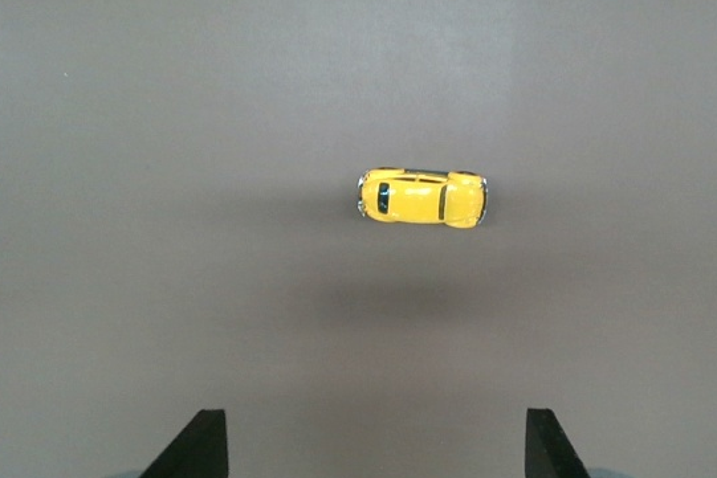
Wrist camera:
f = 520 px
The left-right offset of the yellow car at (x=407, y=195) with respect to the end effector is 0.8 centimetres to the right.
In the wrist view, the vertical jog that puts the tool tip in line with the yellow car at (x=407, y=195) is 6.5 centimetres up.
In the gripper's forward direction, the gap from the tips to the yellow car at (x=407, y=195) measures 27.2 centimetres.
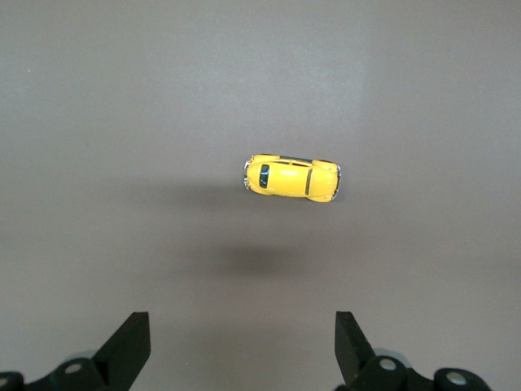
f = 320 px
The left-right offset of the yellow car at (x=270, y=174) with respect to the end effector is 1.8 centimetres to the right.
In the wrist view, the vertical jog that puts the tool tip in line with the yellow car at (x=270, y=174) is 7.3 centimetres up.
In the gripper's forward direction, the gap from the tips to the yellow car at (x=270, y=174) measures 19.1 centimetres.
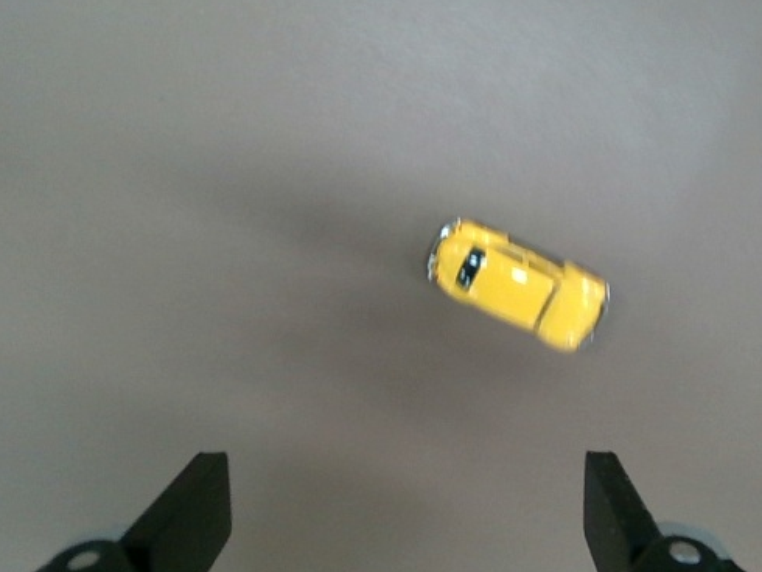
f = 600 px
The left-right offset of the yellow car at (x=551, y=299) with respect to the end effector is 7.1 centimetres to the right.
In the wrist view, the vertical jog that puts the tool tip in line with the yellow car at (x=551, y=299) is 0.9 centimetres up.
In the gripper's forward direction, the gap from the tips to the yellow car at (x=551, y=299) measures 18.9 centimetres.
